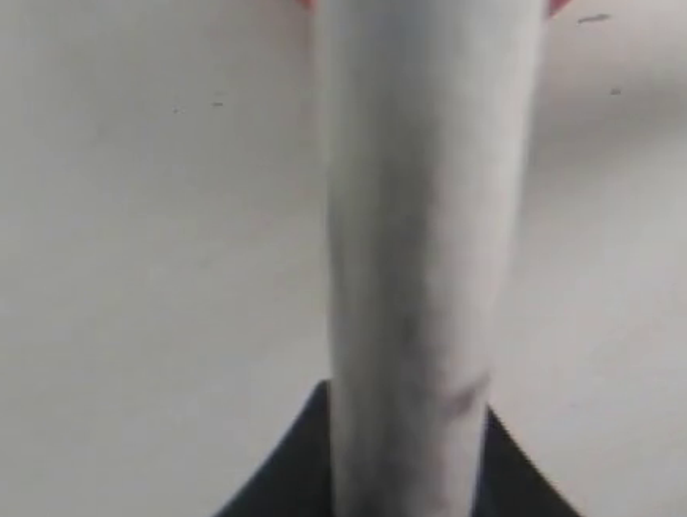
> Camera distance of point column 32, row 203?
Around 341 millimetres.
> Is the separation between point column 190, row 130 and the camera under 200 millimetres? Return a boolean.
False
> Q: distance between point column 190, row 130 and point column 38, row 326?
About 106 millimetres.
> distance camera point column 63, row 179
About 340 millimetres from the camera.
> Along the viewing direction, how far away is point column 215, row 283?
Looks like 340 millimetres.
